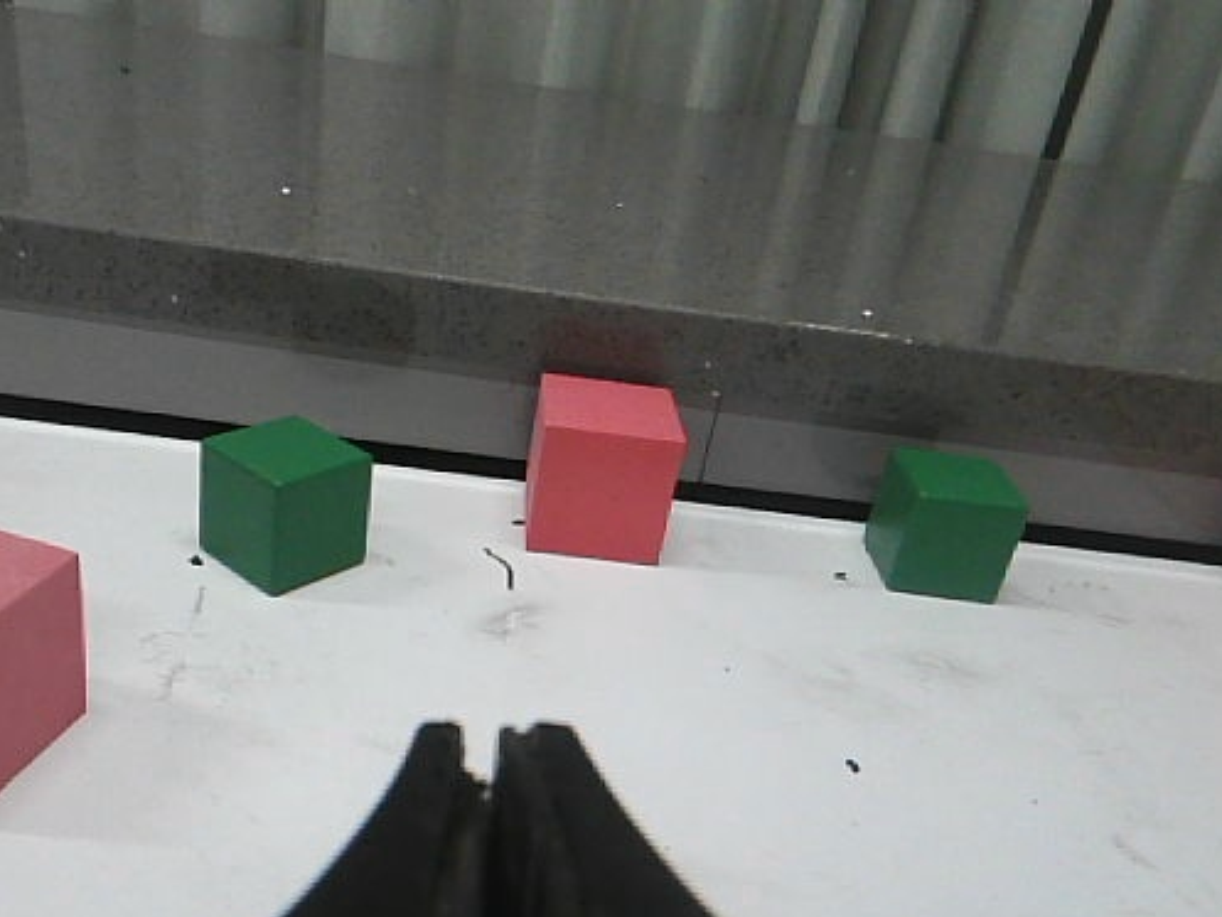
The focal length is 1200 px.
Q: I'm about to grab the green cube at pixel column 286, row 490. How wide is it? In inches, please. Tell me briefly.
A: Best guess: 2.6 inches.
